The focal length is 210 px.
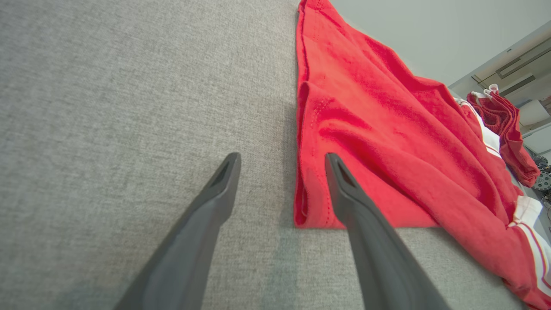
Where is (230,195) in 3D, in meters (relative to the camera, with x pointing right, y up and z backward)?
(-0.018, -0.019, -0.084)

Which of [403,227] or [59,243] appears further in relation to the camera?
[403,227]

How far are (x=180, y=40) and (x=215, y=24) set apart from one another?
1.29 inches

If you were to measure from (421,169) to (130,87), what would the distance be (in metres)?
0.194

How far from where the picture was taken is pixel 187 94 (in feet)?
0.366

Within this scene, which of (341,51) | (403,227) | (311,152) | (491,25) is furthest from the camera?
(491,25)

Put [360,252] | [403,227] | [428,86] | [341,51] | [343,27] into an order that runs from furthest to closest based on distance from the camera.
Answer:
[428,86] → [343,27] → [341,51] → [403,227] → [360,252]

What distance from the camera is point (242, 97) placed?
0.127 meters

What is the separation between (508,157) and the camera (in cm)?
36.7

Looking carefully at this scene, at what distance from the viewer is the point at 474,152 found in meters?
0.241

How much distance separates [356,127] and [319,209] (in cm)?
7.5

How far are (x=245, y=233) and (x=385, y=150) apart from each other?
4.41 inches

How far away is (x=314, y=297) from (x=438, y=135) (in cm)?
19.2

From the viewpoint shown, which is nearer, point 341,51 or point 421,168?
point 421,168

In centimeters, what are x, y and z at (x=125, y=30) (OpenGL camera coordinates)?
(-8.1, 6.4, -11.0)

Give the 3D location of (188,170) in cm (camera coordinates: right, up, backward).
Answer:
(-4.1, -1.0, -9.8)

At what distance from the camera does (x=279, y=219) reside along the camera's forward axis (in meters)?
0.111

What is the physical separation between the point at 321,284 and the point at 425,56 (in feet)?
2.750

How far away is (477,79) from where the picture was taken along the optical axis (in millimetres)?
2588

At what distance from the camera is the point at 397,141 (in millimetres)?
184

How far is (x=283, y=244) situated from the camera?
10.8cm

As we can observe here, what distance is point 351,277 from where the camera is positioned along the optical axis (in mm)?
121

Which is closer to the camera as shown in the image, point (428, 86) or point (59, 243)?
point (59, 243)
